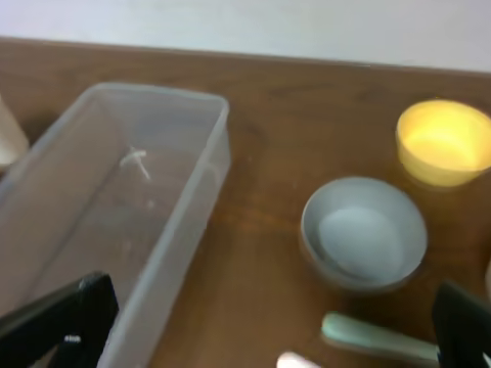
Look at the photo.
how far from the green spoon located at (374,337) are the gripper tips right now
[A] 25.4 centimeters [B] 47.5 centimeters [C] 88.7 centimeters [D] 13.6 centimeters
[A]
